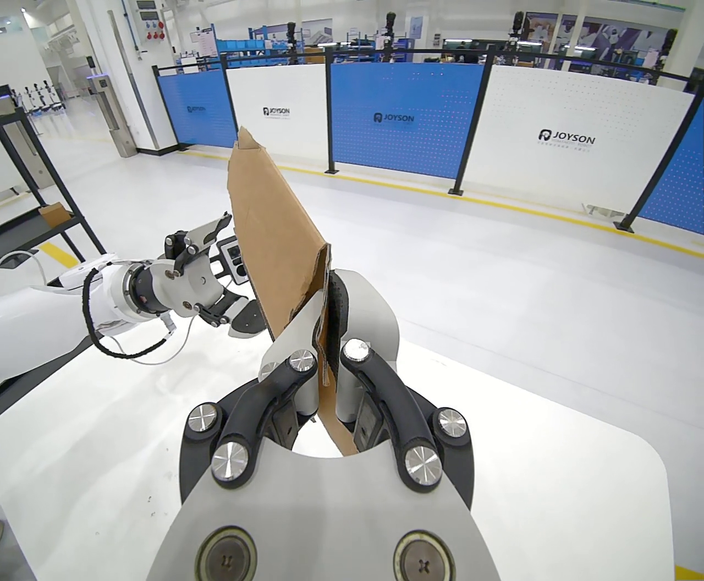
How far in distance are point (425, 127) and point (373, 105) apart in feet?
1.693

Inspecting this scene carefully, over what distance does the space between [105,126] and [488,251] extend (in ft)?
17.319

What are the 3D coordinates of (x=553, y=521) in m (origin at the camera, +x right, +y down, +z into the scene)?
(0.290, 0.302, 0.301)

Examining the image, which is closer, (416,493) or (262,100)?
(416,493)

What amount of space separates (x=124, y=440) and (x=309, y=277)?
49.3 cm

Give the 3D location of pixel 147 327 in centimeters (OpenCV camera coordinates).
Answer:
(-40.4, 9.1, 58.5)

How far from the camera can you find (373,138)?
249.4cm

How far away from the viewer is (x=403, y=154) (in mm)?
2459

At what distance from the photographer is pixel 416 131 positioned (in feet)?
7.507

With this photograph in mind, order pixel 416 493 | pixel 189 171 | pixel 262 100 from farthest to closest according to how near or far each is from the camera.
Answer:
pixel 189 171 → pixel 262 100 → pixel 416 493

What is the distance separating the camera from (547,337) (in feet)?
4.258

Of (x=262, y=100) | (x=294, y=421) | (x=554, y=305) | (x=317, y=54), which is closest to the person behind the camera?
(x=294, y=421)

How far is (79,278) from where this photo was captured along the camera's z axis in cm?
30.0

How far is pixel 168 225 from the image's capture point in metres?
2.251

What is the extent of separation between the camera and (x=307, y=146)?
9.364ft

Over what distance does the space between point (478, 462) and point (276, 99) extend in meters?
3.278

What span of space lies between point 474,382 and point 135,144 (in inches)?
200.84

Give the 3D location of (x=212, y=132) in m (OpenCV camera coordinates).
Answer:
(-1.530, -1.983, 3.364)

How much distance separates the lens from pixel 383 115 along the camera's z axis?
7.638 ft

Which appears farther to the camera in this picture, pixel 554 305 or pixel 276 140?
pixel 276 140

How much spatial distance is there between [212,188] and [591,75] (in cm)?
332.2

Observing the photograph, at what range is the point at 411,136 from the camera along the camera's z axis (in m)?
2.332

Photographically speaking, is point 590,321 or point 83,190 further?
point 83,190
